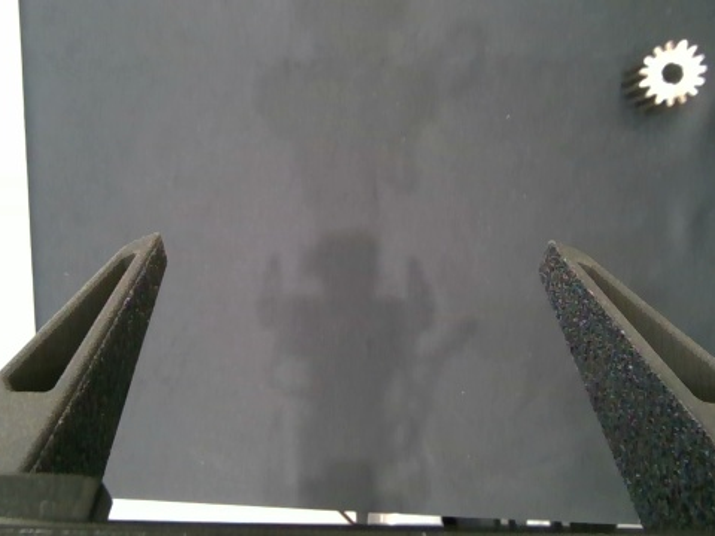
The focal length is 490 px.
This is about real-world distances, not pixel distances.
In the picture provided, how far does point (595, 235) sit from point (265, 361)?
27.5cm

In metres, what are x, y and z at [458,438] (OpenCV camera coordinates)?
(0.080, 0.138, 0.399)

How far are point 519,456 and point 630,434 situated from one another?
0.339 metres

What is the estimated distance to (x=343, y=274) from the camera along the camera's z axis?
38.5 cm

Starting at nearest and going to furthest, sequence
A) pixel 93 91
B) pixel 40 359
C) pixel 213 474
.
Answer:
pixel 40 359, pixel 93 91, pixel 213 474

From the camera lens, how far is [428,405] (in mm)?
396

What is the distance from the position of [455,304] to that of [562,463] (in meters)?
0.156

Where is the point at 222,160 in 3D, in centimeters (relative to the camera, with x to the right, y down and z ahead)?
(-10.7, -8.5, 37.4)

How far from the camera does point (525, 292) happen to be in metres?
0.389

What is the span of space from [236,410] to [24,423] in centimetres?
34.4

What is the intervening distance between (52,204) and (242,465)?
267 mm

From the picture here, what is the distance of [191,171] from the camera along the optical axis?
1.226 feet

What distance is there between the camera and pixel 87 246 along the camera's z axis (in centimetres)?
37.7

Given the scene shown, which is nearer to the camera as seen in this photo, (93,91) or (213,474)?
(93,91)

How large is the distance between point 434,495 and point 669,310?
0.770ft

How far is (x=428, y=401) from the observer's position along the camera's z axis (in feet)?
1.298

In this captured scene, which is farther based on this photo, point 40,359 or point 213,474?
point 213,474

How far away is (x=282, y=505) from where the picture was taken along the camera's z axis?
40.0 centimetres

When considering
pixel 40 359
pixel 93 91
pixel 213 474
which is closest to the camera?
pixel 40 359

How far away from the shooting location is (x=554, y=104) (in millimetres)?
377

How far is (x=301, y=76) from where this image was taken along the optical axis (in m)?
0.369

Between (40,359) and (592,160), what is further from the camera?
(592,160)

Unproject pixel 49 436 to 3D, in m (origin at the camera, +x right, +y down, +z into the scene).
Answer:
(-0.045, 0.025, 0.067)
